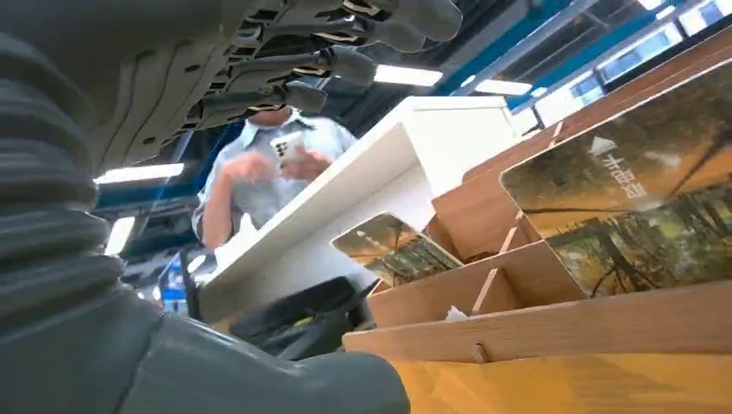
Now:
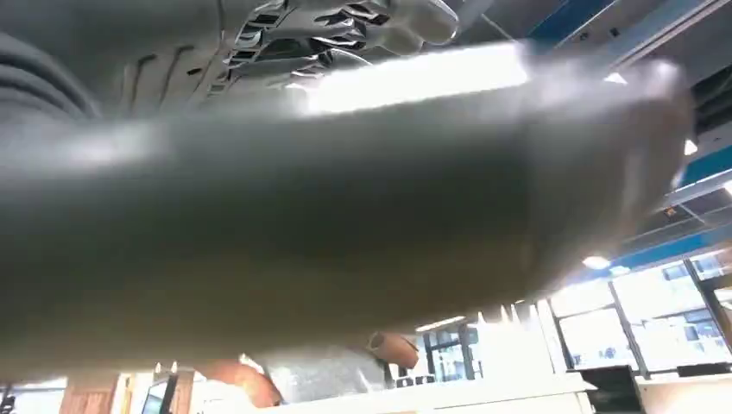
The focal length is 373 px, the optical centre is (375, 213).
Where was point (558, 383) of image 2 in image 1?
[488, 102]
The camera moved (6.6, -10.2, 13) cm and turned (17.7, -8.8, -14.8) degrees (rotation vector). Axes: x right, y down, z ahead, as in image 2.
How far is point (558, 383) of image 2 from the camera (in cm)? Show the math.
Same point in image 1: (488, 102)
Lens distortion: small
With the camera's turn undone = (488, 102) rotated by (-17.7, 8.8, 14.8) degrees = (560, 257)
Shift in y = 257 − 383 = -126 px
Pixels from centre = 257 − 213 = 44 px
Depth = (focal length × move down − pixels from centre × move ahead) ÷ shift = (373 × (-10.2) − 44 × 13) ÷ (-126) = (-3804.6 − 572) ÷ (-126) = -4376.6 ÷ (-126) = 34.7 cm
